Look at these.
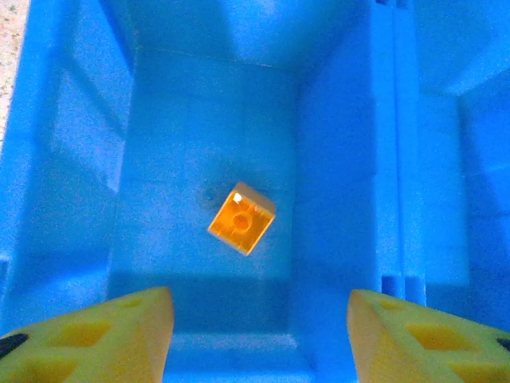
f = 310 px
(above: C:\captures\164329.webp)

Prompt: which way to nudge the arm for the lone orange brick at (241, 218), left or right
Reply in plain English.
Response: The lone orange brick at (241, 218)? left.

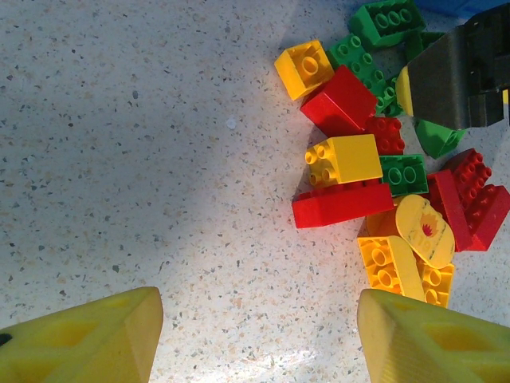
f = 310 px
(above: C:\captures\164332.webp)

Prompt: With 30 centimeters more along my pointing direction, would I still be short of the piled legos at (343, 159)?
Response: nope

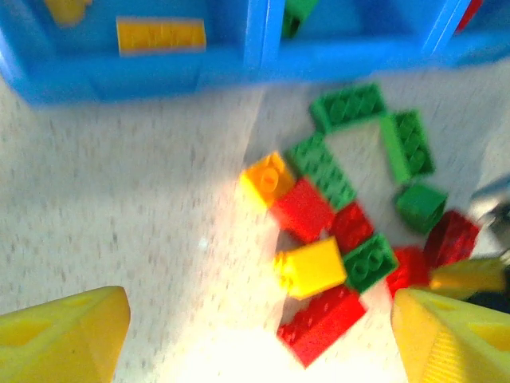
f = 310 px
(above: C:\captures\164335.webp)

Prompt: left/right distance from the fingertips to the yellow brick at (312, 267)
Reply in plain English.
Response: 3.8 centimeters right, more or less.

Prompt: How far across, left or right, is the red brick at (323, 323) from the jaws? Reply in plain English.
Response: Roughly 4.5 centimeters right for the red brick at (323, 323).

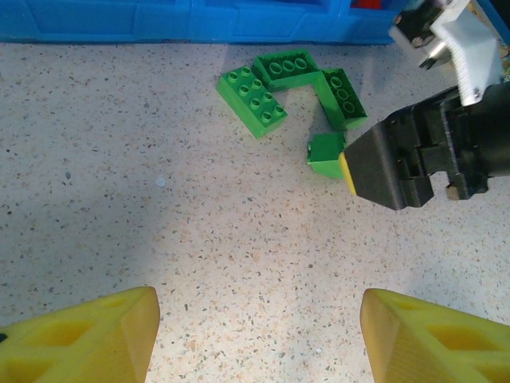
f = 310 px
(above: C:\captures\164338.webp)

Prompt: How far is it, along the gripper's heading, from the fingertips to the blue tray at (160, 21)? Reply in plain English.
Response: Looks like 20.6 centimeters.

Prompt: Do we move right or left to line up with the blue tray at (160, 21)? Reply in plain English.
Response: Hmm, left.

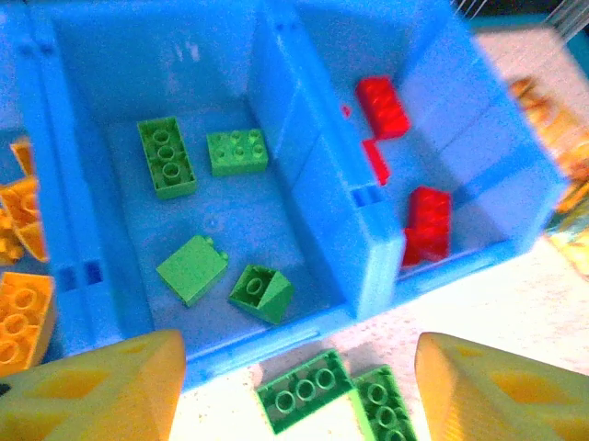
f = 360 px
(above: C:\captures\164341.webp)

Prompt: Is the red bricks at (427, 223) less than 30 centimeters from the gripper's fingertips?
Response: yep

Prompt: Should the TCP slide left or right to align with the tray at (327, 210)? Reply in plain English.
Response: Right, as far as I can tell.

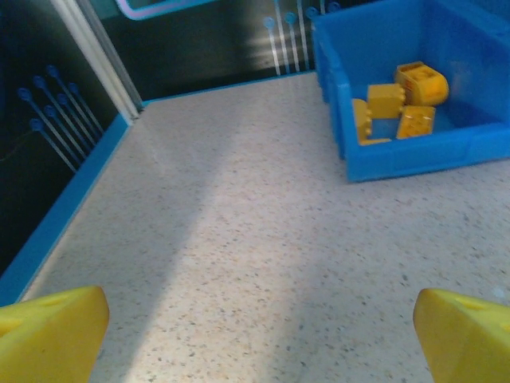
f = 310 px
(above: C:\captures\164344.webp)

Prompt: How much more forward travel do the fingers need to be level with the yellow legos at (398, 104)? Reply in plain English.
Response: The yellow legos at (398, 104) is 32.6 centimeters ahead.

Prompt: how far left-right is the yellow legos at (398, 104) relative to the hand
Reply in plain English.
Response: My estimate is 17.2 centimeters right.

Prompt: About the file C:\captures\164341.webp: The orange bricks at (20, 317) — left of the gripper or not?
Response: yep

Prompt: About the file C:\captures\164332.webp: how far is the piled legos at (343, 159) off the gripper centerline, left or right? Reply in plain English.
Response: Best guess: 5.5 centimeters right.

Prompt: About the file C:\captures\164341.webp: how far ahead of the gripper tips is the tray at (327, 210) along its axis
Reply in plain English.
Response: 15.0 centimeters.

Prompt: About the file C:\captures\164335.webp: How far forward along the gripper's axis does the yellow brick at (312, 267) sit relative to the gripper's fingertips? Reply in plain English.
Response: It's 10.7 centimeters.

